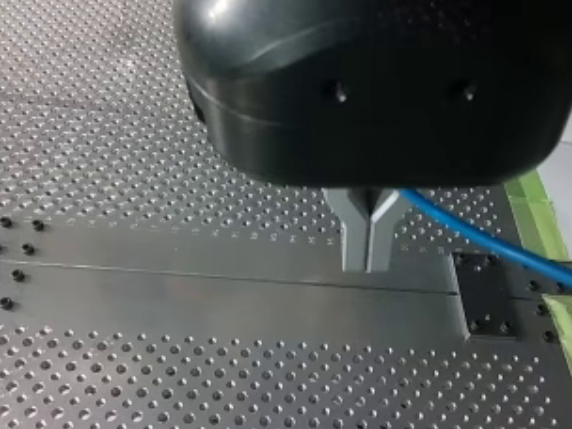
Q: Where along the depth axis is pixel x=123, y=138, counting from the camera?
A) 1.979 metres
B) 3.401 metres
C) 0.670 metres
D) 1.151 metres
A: C
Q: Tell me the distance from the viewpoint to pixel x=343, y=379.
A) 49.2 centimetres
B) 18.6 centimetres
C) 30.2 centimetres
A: A
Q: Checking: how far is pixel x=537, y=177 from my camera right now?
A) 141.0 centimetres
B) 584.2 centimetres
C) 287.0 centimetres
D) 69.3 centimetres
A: D
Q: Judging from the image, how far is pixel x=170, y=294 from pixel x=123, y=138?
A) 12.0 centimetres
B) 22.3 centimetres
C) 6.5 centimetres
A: B
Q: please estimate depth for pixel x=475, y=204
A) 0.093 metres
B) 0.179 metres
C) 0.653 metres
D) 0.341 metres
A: C
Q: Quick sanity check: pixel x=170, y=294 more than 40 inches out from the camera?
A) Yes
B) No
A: B
